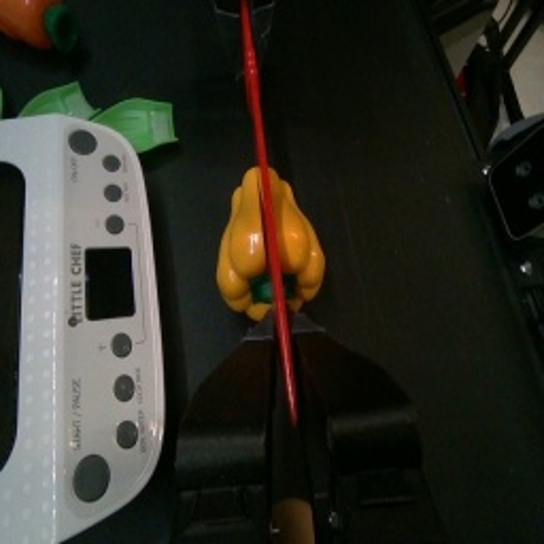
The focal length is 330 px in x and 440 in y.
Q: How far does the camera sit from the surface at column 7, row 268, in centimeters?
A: 14.2
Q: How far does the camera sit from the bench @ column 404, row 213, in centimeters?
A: 21.6
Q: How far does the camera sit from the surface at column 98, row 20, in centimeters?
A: 23.8
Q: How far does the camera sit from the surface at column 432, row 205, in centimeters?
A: 22.1
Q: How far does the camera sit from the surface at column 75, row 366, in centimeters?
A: 13.5
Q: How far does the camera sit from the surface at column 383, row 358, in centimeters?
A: 18.5
